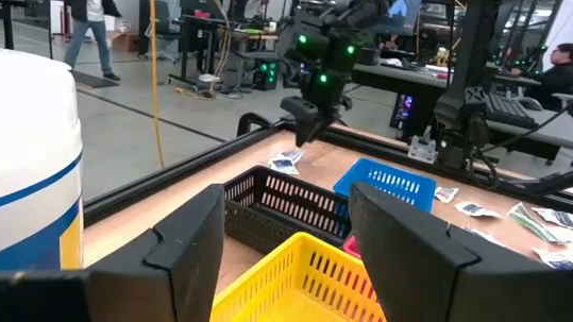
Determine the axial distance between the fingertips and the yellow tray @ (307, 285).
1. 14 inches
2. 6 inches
2
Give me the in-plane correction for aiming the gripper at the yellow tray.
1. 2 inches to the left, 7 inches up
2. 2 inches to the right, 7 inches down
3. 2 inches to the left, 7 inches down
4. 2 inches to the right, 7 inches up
2
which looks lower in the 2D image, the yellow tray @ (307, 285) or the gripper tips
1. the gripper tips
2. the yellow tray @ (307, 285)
2
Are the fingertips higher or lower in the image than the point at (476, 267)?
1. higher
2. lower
1
